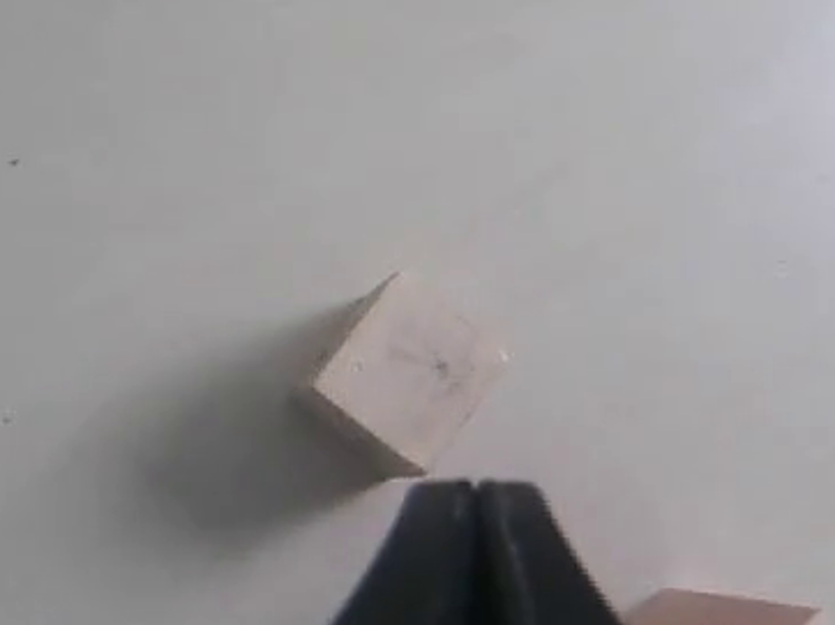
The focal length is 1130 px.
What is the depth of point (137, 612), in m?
0.301
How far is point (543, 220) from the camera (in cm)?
36.5
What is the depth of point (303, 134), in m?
0.345
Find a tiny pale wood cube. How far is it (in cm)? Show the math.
Pixel: (414, 367)
Opposite edges: (346, 333), (463, 423)
Apparent span = √((463 − 346)² + (423 − 333)²) = 148 px
Real span ≈ 3.9 cm
Distance = focal length × real span / apparent span = 1130 × 3.9 / 148 = 29.8 cm
